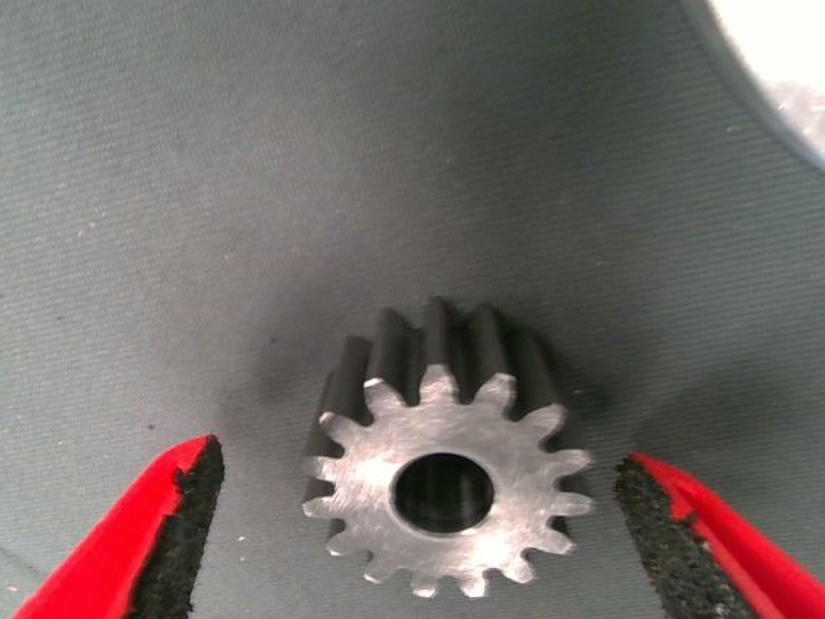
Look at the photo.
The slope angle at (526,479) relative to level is 2°.
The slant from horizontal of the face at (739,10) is 1°.
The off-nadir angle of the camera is 23°.
